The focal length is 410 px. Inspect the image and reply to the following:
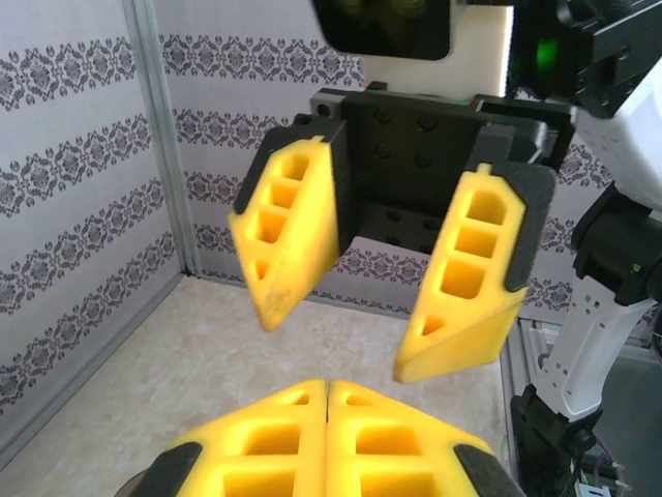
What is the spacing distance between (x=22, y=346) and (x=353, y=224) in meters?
0.679

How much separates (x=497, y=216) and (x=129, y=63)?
82.6 centimetres

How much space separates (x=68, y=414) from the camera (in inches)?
25.79

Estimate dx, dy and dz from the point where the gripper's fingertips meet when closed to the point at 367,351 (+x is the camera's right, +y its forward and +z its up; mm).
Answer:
(83, 684, -156)

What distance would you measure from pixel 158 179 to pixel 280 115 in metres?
0.317

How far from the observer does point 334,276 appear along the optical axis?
0.939 metres

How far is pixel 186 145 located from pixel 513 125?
834mm

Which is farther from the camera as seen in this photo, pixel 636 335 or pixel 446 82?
pixel 636 335

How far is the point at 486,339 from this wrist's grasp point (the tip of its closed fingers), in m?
0.049

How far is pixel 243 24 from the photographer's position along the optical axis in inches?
27.65

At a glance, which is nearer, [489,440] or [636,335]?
[489,440]

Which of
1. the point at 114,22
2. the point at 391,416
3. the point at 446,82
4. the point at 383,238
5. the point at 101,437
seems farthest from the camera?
the point at 114,22

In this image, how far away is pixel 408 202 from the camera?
0.170 metres

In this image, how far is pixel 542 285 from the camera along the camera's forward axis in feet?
2.629

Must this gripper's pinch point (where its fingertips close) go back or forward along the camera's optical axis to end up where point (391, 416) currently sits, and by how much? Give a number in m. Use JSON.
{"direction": "back", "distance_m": 0.020}

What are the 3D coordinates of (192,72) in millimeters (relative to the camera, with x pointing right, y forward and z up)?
(-251, 774, 342)

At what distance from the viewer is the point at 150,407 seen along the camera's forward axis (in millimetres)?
668

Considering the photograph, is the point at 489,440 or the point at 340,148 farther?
the point at 489,440

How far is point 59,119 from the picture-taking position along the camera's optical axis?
63.3 centimetres

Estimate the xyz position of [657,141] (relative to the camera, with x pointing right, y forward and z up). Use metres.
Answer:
(0.223, 0.269, 0.074)

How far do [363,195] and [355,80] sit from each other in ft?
1.932

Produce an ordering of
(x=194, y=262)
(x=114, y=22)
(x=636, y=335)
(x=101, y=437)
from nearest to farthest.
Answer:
(x=101, y=437), (x=114, y=22), (x=636, y=335), (x=194, y=262)

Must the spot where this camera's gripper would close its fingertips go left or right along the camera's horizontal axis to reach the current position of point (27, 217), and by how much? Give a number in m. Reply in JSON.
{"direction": "left", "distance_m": 0.449}

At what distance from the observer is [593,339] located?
432 mm

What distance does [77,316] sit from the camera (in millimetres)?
726

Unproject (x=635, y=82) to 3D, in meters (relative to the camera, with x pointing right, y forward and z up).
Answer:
(0.165, 0.214, 0.090)

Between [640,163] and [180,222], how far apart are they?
0.877 metres
